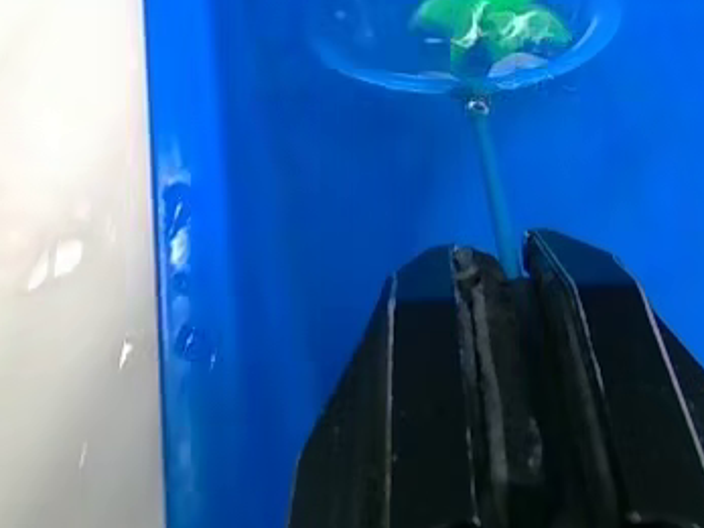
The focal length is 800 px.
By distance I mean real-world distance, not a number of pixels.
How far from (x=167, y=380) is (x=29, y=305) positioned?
0.100m

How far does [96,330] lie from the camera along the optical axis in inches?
7.15

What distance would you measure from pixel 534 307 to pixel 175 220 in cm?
5.5

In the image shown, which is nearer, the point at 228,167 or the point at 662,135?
the point at 228,167

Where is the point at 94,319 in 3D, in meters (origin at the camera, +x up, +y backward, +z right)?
(-0.012, -0.183, -0.055)

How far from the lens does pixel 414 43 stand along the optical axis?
6.94 inches

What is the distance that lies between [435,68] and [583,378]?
12.1cm

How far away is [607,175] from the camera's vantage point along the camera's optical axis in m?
0.167

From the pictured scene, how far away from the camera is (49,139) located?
0.202 metres

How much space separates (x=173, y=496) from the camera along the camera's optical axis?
9.4 centimetres

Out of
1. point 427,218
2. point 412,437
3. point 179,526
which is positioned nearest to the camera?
point 412,437

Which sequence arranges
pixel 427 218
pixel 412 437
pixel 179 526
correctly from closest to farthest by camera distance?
pixel 412 437, pixel 179 526, pixel 427 218

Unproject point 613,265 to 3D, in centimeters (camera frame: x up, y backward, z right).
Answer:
(0.0, -7.5, 2.5)

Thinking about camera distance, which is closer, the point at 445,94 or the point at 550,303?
the point at 550,303

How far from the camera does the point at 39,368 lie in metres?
0.181

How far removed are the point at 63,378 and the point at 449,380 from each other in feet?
0.438

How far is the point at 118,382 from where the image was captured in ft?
0.580

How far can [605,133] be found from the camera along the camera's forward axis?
17.1 cm

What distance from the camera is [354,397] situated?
2.62 inches

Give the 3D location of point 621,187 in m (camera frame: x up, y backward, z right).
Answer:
(0.016, -0.166, 0.058)

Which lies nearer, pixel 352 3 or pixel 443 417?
pixel 443 417
